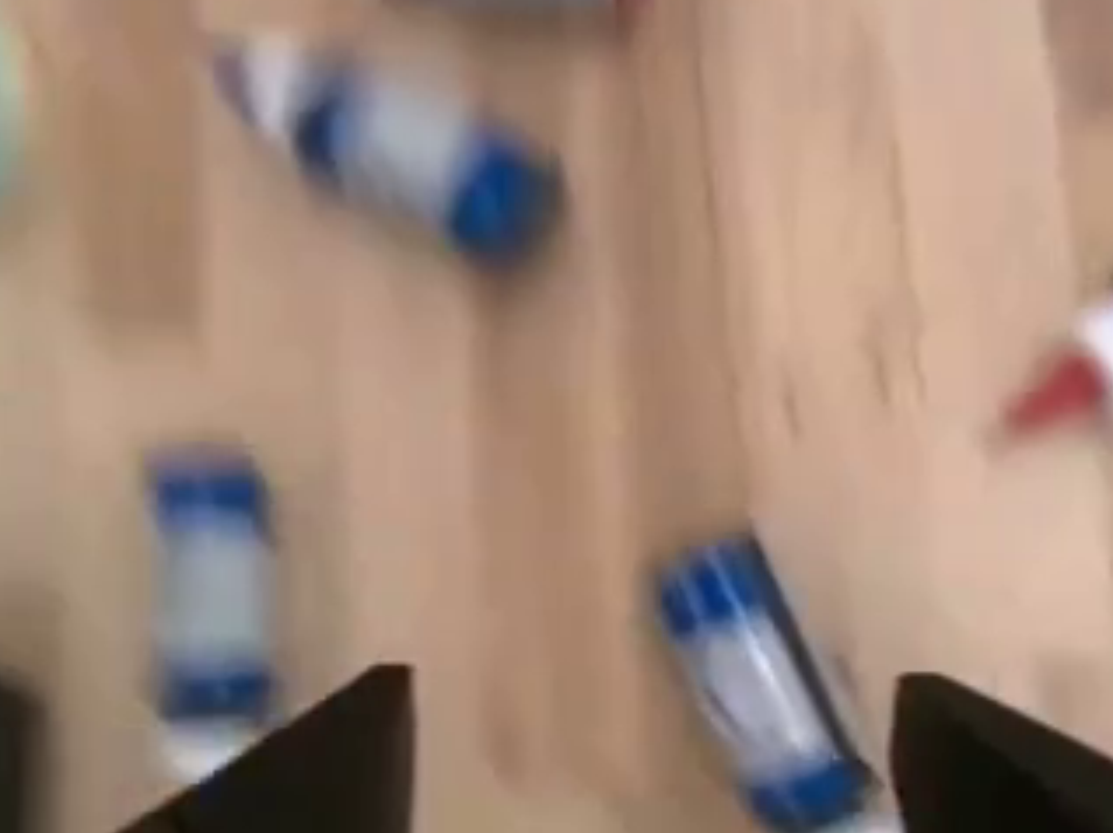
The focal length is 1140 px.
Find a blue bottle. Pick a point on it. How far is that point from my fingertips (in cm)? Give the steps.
Where the fingertips would meet: at (660, 719), depth ≈ 10.9 cm
Blue bottle: at (726, 610), depth ≈ 29.0 cm
Forward = object depth - fingertip depth = 29.0 - 10.9 = 18.1 cm
Right of the fingertips ≈ 3.4 cm
Down from the fingertips ≈ 0.3 cm
Distance = sqrt(forward^2 + right^2 + down^2) = sqrt(18.1^2 + 3.4^2 + 0.3^2) = 18.4 cm
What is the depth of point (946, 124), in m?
0.325
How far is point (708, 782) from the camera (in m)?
0.319
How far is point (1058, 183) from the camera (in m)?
0.318
